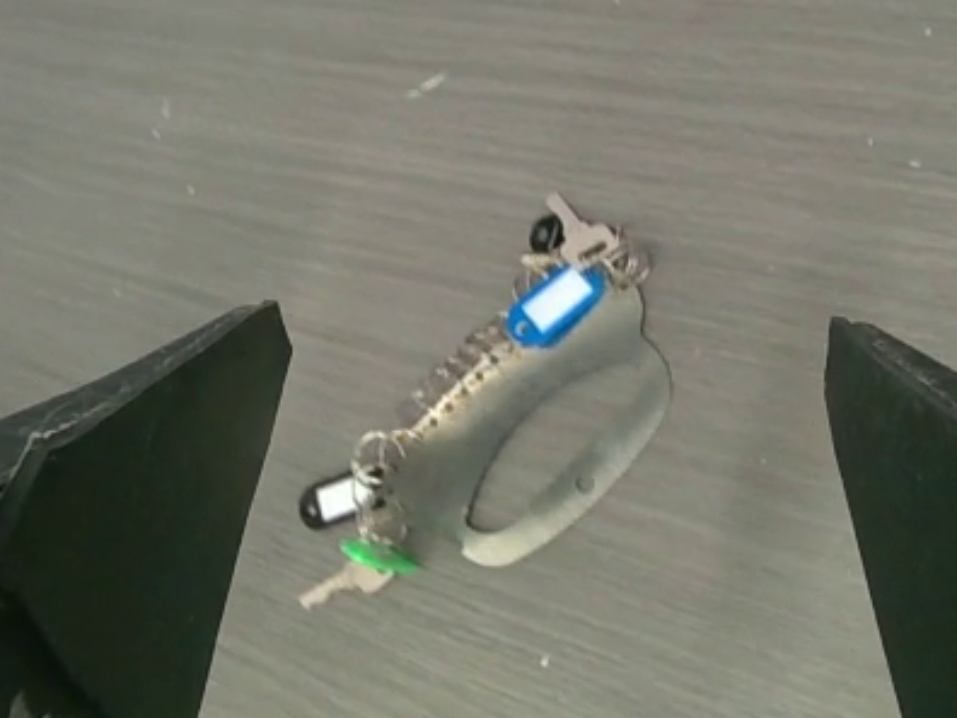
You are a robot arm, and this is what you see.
Prompt: Which side of the blue tag at 559,300, right or left from the camera's view, is farther from the silver key at 317,595 for a hand to reach in?
Response: right

Prompt: Is it false or true that the blue tag at 559,300 lies on the side of the silver key at 317,595 opposite the left?
Response: true

Prompt: If the photo is cropped starting at the upper edge, would the silver key at 317,595 be removed before the blue tag at 559,300?
Response: no

